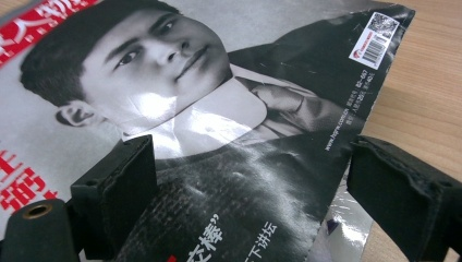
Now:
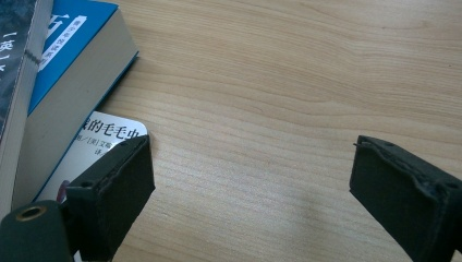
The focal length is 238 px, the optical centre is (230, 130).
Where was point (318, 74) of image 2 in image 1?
out of view
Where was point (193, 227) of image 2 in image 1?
out of view
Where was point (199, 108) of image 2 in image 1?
[433, 152]
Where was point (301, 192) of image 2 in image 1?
out of view
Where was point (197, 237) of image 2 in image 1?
out of view
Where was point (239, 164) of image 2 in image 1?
out of view
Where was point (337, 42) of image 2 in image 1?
out of view
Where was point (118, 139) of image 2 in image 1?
hidden
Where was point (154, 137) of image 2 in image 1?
hidden
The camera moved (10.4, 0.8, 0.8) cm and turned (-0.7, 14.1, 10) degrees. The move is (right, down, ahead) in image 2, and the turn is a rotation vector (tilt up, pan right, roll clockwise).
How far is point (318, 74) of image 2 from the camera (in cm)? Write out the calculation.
Match in image 1: out of view, so can't triangulate
Depth by eye ≈ 16.4 cm
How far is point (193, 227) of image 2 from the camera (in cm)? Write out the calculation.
Match in image 1: out of view, so can't triangulate
Depth by eye ≈ 12.4 cm
